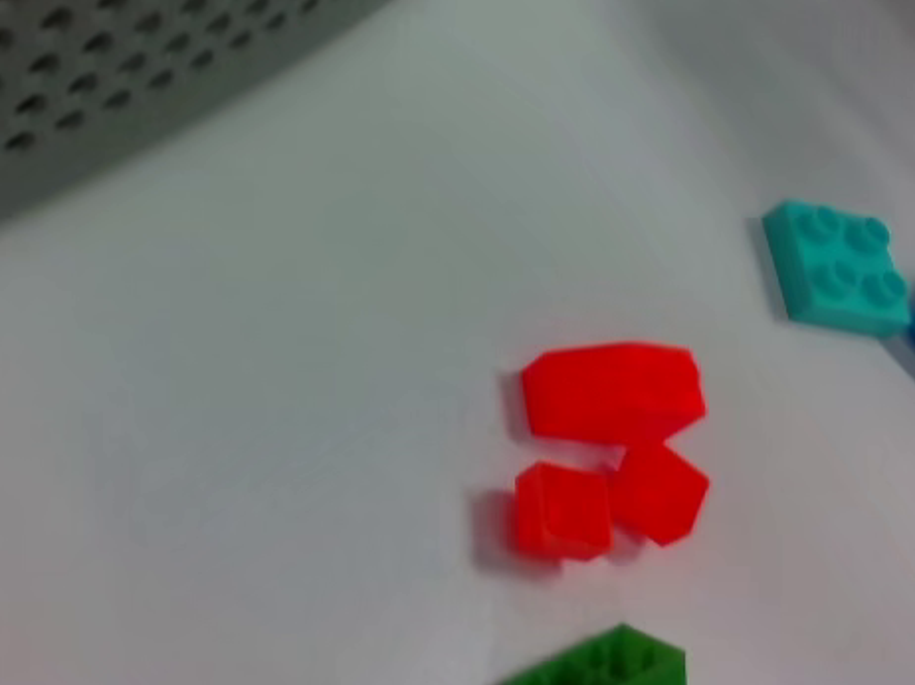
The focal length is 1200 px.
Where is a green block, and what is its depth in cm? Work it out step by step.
Position in the image: (620, 676)
Edge pixels: (521, 674), (684, 674)
Span in the image = 684 - 521 = 163 px
Physical span ~ 3.0 cm
Depth = focal length * physical span / span in the image = 1200 * 3.0 / 163 = 22.1 cm
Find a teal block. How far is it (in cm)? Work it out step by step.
Position in the image: (840, 280)
Edge pixels: (821, 207), (856, 331)
Span in the image = sqrt((856 - 821)**2 + (331 - 207)**2) = 129 px
Physical span ~ 3.3 cm
Depth = focal length * physical span / span in the image = 1200 * 3.3 / 129 = 30.7 cm
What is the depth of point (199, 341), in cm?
23.8
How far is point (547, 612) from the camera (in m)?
0.24
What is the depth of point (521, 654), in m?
0.23
